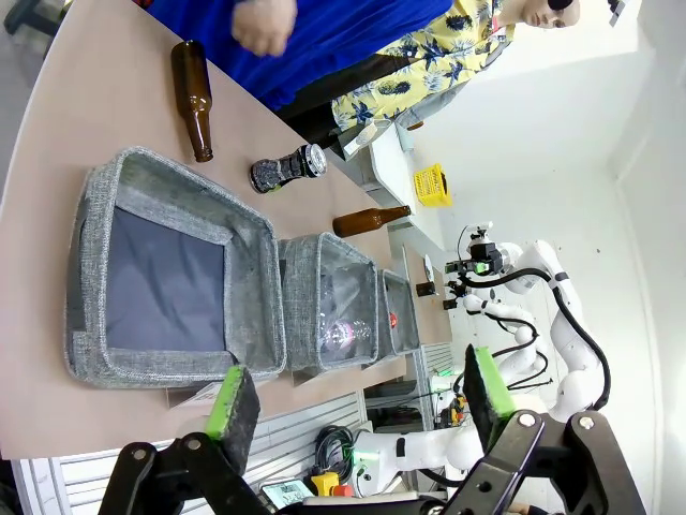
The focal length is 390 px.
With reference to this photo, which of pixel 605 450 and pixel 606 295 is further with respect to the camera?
pixel 606 295

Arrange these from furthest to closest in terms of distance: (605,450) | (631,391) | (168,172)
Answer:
(631,391), (168,172), (605,450)

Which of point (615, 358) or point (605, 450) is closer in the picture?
point (605, 450)

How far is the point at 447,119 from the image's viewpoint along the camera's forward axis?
236.8 centimetres

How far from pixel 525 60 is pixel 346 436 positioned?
2.076 m

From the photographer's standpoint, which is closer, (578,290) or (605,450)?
(605,450)

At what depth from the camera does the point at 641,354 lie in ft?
8.407

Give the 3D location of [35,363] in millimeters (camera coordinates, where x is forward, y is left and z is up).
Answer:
(264, 278, -90)

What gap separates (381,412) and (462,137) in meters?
1.940

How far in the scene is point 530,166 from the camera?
2.966 meters

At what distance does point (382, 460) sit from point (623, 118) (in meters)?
2.836

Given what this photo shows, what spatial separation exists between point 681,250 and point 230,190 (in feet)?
9.986

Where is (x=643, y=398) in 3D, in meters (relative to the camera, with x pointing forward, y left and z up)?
(2.485, -2.561, -1.153)

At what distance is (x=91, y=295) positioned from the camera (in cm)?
28.6

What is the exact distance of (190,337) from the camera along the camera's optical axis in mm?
456

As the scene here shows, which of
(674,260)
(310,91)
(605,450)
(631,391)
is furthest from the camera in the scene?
(631,391)

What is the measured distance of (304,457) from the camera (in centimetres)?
84.8

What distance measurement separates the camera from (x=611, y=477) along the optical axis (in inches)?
2.47

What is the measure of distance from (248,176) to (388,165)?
3.624ft

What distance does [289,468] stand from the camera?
0.788 m

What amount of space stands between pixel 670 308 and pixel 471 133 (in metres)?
2.135

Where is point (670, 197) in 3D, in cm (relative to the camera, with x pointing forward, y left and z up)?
(210.5, -238.8, 48.1)

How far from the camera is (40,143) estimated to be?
29.8 cm
